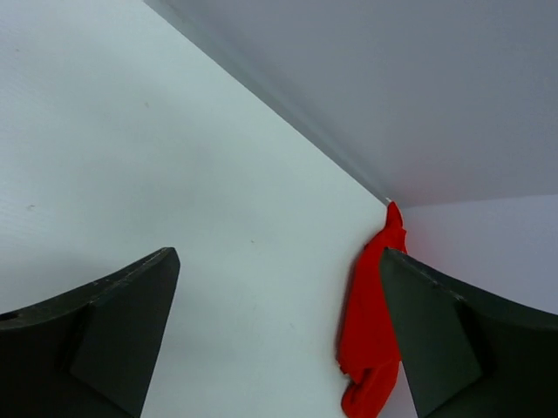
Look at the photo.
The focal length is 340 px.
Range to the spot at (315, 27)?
33.8 centimeters
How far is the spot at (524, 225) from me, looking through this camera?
51.9 centimeters
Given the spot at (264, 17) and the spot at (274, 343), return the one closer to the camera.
the spot at (264, 17)
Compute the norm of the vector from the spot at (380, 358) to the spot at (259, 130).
33.1 centimeters
